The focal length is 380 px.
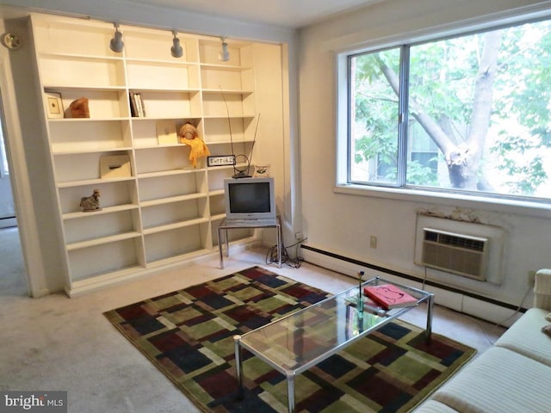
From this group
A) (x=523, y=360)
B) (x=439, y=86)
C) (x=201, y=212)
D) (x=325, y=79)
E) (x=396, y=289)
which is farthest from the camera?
(x=201, y=212)

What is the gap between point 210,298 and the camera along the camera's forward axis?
3.22 m

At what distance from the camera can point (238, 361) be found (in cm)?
198

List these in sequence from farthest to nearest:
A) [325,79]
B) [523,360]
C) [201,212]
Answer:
1. [201,212]
2. [325,79]
3. [523,360]

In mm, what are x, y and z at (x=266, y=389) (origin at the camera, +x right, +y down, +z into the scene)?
(-49, 994, 2088)

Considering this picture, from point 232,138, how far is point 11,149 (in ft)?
7.00

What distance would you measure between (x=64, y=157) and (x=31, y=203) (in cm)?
48

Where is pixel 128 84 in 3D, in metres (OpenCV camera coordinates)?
(-1.36, -1.12, 3.55)

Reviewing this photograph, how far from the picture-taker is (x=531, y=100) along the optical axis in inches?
99.1

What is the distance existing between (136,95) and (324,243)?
230 centimetres

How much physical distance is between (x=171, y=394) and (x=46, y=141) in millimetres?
2246

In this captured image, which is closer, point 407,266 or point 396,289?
point 396,289

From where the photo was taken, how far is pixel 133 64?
363cm

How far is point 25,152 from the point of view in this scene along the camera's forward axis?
10.3 feet

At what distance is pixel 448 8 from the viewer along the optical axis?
2.63 meters

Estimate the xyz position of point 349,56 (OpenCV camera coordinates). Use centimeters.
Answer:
(67, -136, 347)

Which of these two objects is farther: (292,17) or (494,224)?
(292,17)

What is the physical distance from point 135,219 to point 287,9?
2.36 meters

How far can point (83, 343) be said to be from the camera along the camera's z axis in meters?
2.61

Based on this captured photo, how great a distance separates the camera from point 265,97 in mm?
4195

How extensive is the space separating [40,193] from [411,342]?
3.13 metres

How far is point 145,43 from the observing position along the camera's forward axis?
3701 millimetres

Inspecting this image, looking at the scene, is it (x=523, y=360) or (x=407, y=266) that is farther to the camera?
(x=407, y=266)
